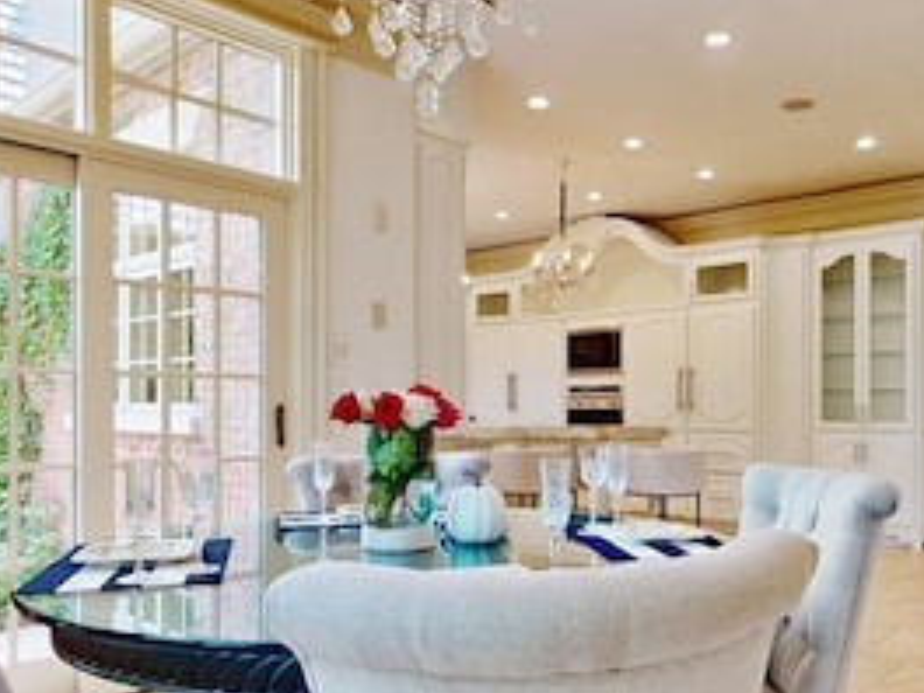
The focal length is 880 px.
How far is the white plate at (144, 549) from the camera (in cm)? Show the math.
Opposite edges: (77, 552), (197, 549)
Actual size ≈ 25.3 cm
Size in the image = √((197 − 77)² + (552 − 549)²) = 120 px
Depth = focal length × actual size / size in the image = 880 × 25.3 / 120 = 185.5 cm
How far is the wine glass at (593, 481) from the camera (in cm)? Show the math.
Opposite edges: (592, 443), (593, 520)
Actual size ≈ 18.6 cm
Size in the image = √((593 − 592)² + (520 − 443)²) = 77 px
Depth = focal length × actual size / size in the image = 880 × 18.6 / 77 = 212.6 cm
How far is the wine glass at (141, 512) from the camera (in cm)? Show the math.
Opposite edges: (140, 457), (139, 566)
Actual size ≈ 21.1 cm
Size in the image = √((140 − 139)² + (566 − 457)²) = 109 px
Depth = focal length × actual size / size in the image = 880 × 21.1 / 109 = 170.3 cm
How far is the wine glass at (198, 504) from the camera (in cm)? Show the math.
Opposite edges: (194, 458), (208, 537)
Actual size ≈ 17.0 cm
Size in the image = √((208 − 194)² + (537 − 458)²) = 80 px
Depth = focal length × actual size / size in the image = 880 × 17.0 / 80 = 187.0 cm
